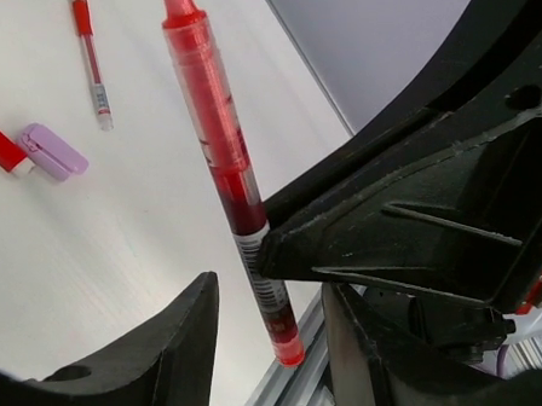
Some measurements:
Operator: Compared with point (266, 257), is point (113, 120) farther from the camera?
a) Yes
b) No
Robot: a) Yes
Operator: point (466, 311) vs point (215, 170), which is further away
a) point (466, 311)
b) point (215, 170)
Robot: a) point (466, 311)
Operator: How much distance separates the camera from point (219, 83)?
a) 0.099m
b) 0.209m
c) 0.047m
Robot: a) 0.099m
Operator: Point (332, 241) nearer to the lens than point (81, 12)?
a) Yes
b) No
Robot: a) Yes
